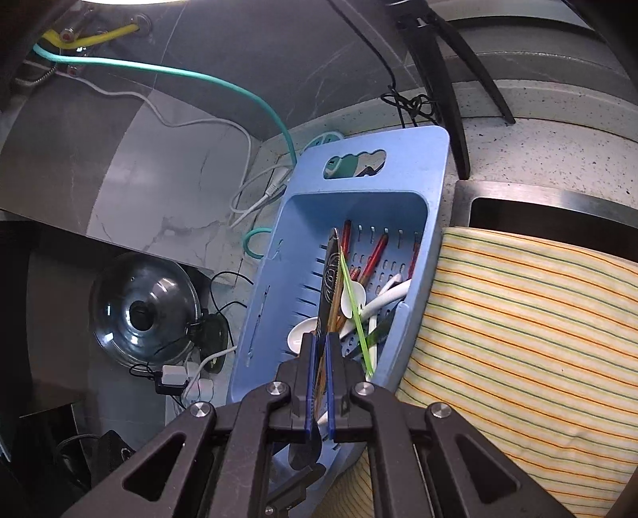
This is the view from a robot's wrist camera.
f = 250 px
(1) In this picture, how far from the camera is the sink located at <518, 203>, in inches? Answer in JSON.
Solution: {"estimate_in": 7}
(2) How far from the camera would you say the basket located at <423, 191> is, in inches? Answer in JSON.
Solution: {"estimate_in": 6}
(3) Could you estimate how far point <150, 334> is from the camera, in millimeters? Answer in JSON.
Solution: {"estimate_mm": 484}
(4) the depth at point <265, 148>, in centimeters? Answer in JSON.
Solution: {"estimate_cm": 47}
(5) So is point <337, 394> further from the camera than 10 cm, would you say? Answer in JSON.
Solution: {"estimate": false}
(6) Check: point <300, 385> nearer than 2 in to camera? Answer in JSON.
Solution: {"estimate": false}
